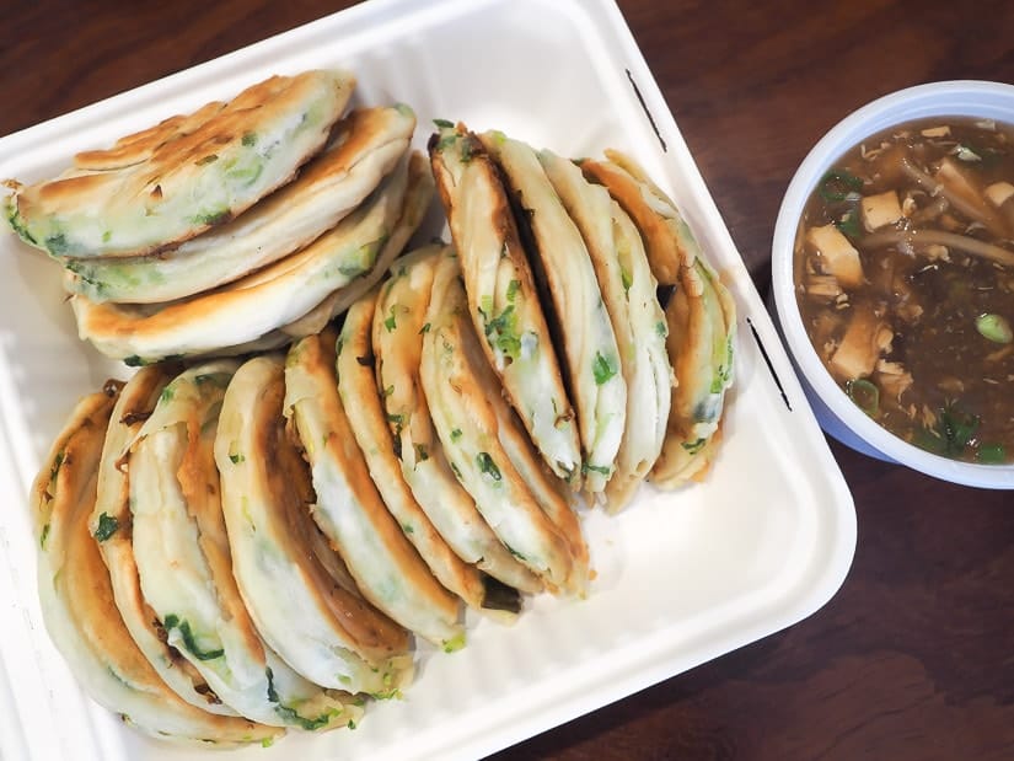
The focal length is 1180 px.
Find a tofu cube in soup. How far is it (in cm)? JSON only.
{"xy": [836, 255], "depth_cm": 34.5}
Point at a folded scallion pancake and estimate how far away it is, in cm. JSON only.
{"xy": [207, 559], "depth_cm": 32.2}
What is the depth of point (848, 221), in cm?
35.0
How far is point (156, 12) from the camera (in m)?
0.452
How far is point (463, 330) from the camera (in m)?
0.327
